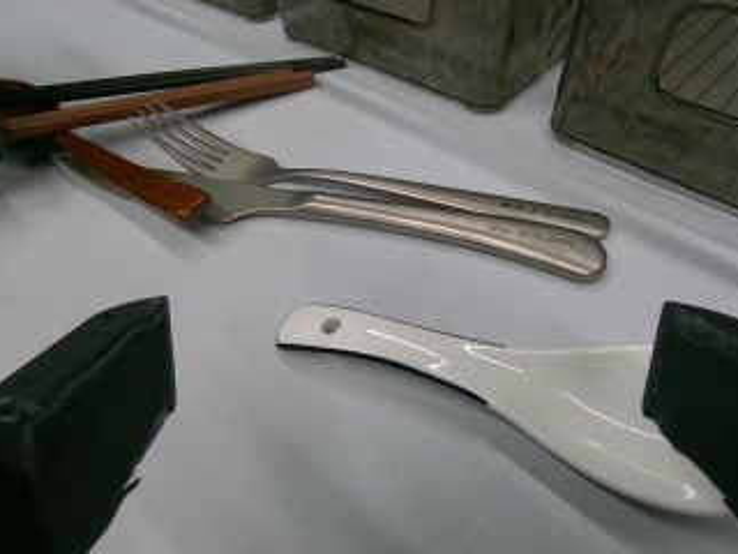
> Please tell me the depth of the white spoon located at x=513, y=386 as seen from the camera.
Approx. 5.5 inches.
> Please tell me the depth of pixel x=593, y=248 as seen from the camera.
Approx. 6.6 inches.
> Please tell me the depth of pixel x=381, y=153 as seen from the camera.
Approx. 8.4 inches.
